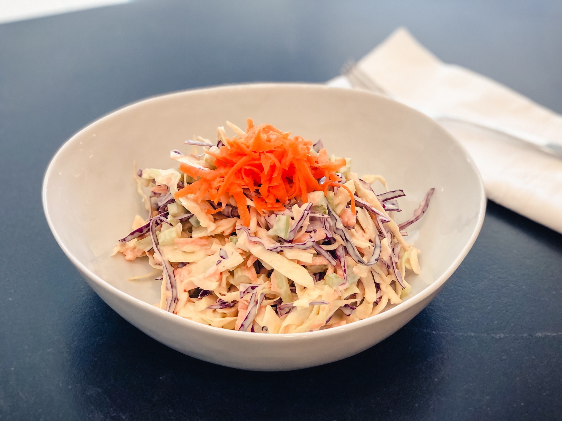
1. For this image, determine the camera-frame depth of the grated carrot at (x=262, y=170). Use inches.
Looks like 11.8in.
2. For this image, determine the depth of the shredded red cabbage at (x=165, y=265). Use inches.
Looks like 11.9in.
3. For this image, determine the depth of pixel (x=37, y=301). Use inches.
Looks like 12.5in.
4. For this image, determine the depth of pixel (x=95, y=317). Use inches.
Looks like 12.1in.
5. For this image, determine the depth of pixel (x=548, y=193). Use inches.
Looks like 14.9in.
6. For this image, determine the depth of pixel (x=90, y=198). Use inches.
Looks like 13.2in.
